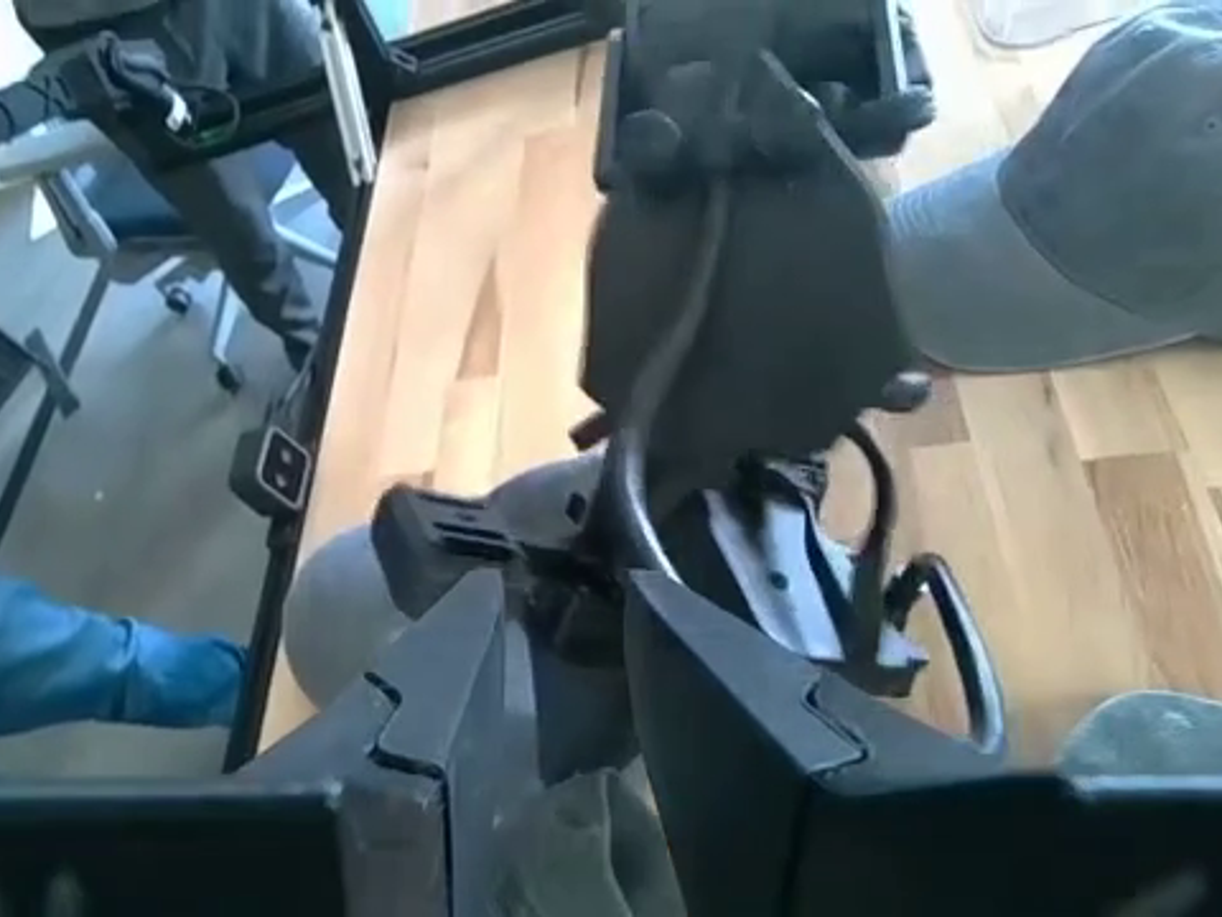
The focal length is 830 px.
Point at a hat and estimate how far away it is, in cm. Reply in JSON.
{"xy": [1098, 245], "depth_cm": 40.5}
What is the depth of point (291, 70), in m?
0.87
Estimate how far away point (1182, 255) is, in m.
0.39
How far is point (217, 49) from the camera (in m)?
0.87
